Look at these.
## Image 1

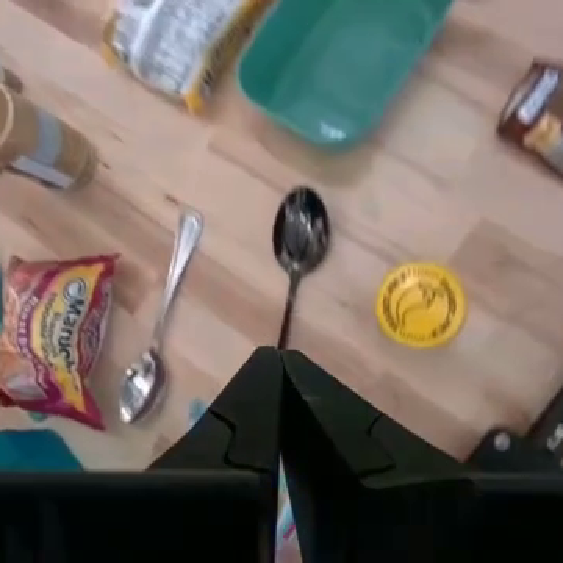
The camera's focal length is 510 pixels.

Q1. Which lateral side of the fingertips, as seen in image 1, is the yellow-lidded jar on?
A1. right

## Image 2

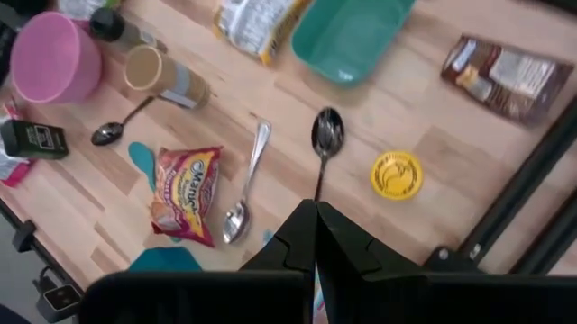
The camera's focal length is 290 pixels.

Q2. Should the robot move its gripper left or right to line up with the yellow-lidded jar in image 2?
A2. right

